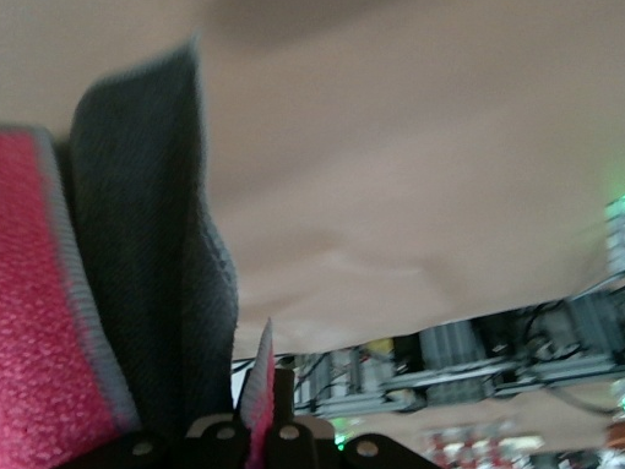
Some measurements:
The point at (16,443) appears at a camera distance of 5.1 in.
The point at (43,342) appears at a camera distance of 5.3 in.
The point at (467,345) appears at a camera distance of 58.7 in.
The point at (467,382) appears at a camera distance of 56.7 in.
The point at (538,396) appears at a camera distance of 52.9 in.
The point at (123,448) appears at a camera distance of 4.3 in.
